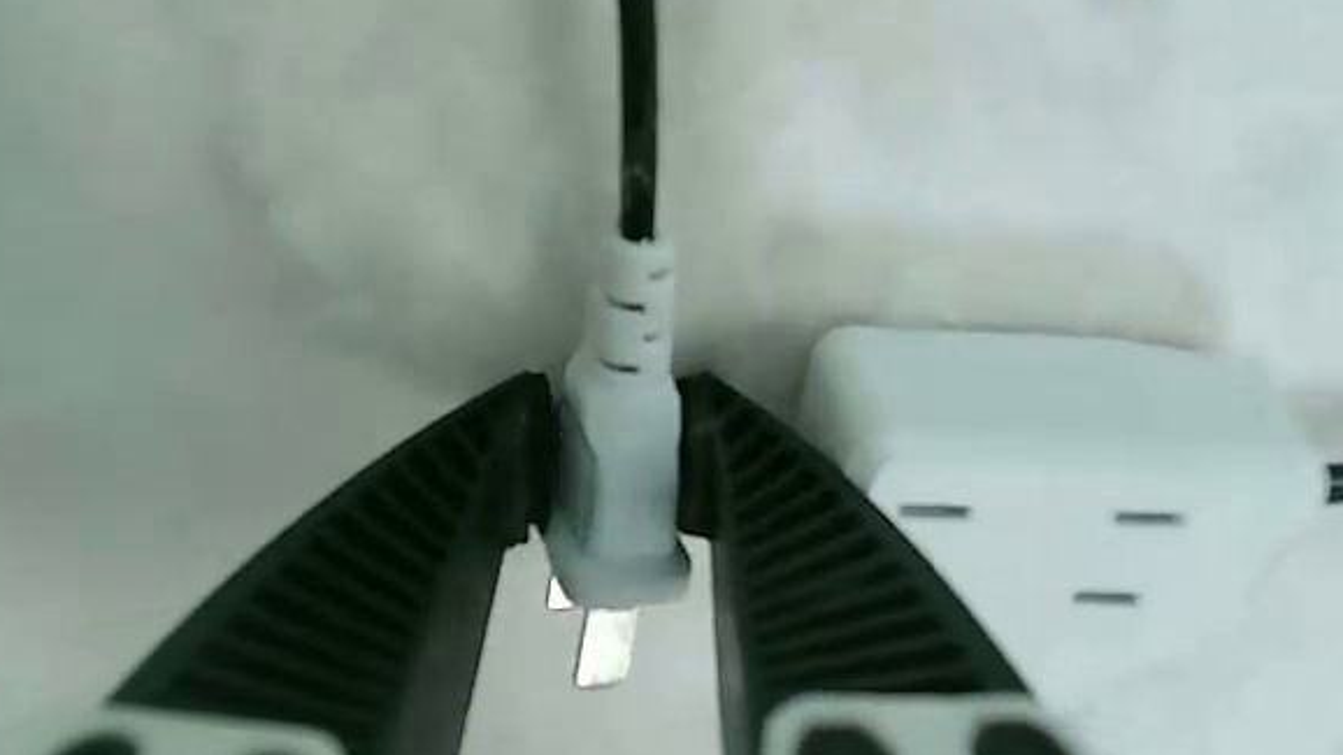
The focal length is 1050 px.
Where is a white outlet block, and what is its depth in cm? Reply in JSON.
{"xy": [1065, 444], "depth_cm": 10.4}
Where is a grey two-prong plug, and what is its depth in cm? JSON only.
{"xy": [619, 493], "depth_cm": 11.3}
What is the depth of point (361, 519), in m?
0.101
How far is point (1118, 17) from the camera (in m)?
0.098
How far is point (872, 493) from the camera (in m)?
0.104
